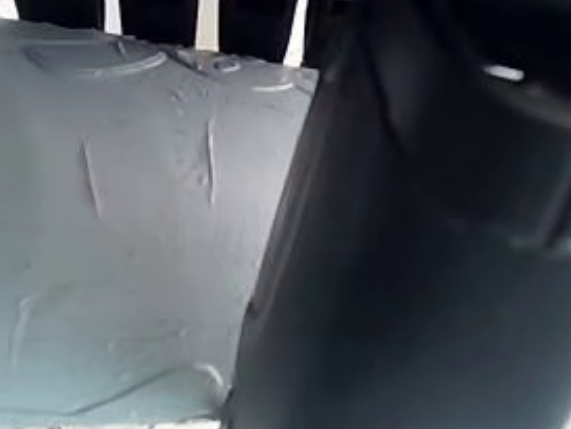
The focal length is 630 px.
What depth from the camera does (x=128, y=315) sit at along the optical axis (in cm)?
9.1

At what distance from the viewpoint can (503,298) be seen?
62 millimetres

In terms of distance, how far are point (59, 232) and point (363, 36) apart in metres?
0.054

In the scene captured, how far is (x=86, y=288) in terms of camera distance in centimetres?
9.0

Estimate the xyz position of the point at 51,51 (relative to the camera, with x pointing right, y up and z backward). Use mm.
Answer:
(-37, 26, -96)

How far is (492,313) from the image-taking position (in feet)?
0.206

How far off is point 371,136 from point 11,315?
5.8 cm

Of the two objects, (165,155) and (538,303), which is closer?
(538,303)

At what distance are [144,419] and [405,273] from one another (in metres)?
0.052

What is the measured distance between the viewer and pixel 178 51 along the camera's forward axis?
10.2 cm

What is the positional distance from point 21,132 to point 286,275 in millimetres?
48

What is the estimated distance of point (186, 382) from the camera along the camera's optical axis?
9.3 centimetres

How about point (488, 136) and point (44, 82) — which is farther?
point (44, 82)

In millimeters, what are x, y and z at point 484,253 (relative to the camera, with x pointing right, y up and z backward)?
(18, -3, -59)

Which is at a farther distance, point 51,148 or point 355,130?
point 51,148

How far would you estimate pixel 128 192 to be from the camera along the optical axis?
0.094m

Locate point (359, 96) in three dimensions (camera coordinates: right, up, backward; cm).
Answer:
(0.7, 1.1, -6.0)

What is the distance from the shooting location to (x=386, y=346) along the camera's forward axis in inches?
2.60

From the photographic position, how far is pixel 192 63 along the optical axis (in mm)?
101
